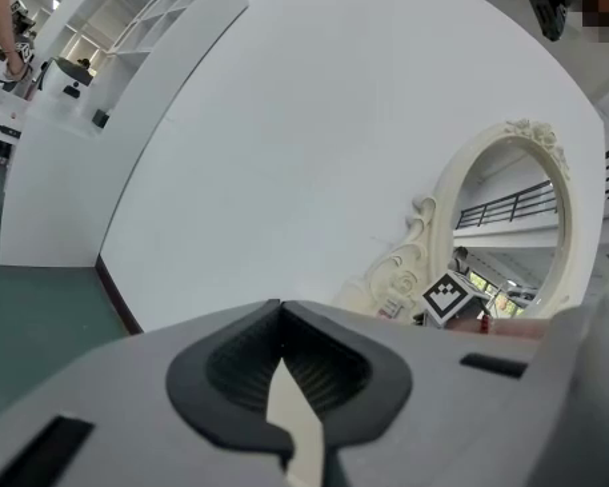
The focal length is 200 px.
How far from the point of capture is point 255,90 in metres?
0.650

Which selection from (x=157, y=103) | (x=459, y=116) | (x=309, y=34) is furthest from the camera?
(x=157, y=103)

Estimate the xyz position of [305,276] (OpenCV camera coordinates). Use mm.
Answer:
(4, 100, 610)

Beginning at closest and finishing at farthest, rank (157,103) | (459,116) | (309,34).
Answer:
(459,116) → (309,34) → (157,103)

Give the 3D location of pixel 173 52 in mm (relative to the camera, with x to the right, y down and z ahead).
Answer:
(-639, -924, 585)

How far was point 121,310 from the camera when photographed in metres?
0.814

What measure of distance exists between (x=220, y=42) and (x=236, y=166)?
0.837 m

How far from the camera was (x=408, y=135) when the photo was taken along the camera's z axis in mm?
528

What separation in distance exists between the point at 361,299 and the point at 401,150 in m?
0.447

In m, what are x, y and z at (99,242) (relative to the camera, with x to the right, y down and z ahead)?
(-1.197, 0.052, 0.848)

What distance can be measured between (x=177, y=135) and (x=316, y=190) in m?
0.733

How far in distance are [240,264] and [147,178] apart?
27.23 inches

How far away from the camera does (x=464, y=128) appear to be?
1.577 ft

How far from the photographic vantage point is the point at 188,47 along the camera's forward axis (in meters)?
0.621

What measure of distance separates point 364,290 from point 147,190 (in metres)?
1.022

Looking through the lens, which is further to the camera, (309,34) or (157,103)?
(157,103)

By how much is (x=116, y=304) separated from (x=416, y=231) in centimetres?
139.0

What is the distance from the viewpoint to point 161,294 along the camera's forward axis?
74.9 centimetres

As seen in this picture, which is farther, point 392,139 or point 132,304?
point 132,304

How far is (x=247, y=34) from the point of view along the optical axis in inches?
26.05

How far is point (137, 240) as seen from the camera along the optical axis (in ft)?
2.595

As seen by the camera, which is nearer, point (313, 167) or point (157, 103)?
point (313, 167)

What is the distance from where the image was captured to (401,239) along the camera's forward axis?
21.26 inches
